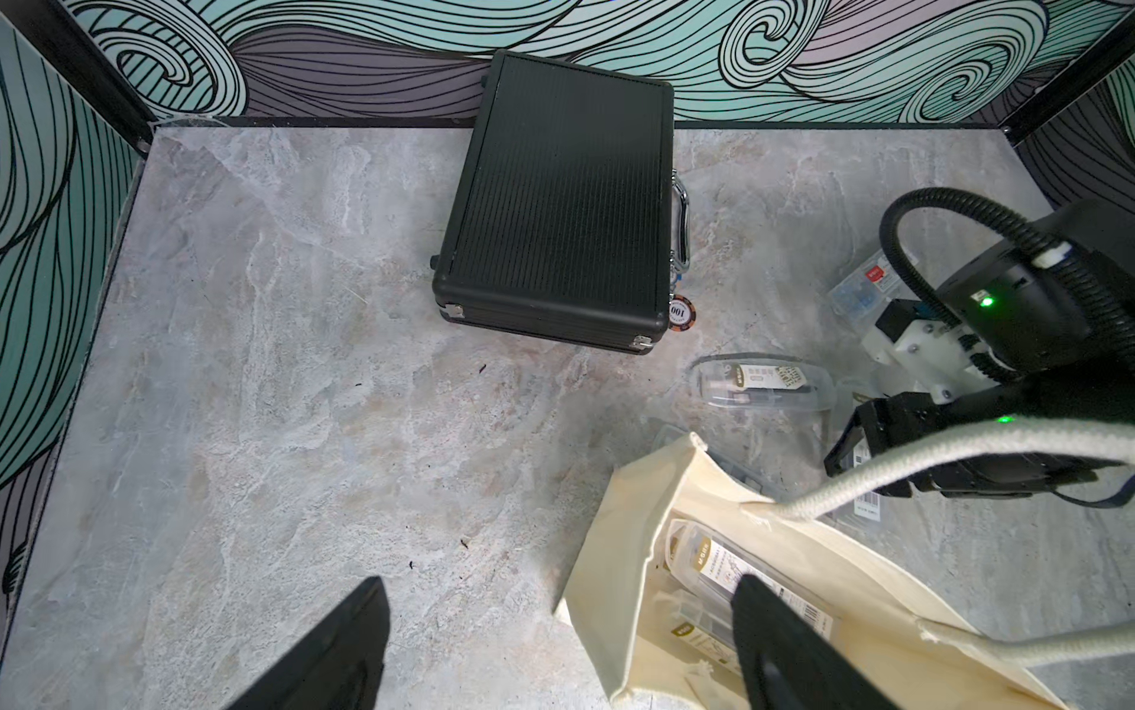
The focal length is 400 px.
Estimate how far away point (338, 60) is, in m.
0.44
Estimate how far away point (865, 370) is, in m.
0.43
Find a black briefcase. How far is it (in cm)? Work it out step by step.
Location: (553, 262)
Endpoints: (460, 182), (670, 224)
Size in pixels = sqrt((670 - 460)^2 + (224 - 182)^2) = 214 px
True size: about 20.5 cm
Distance = focal length * true size / size in pixels = 400 * 20.5 / 214 = 38.3 cm
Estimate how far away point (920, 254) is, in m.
0.50
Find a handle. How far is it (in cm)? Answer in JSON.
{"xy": [683, 249], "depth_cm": 44.8}
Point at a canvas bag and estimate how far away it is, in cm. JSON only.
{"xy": [928, 676], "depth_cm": 24.8}
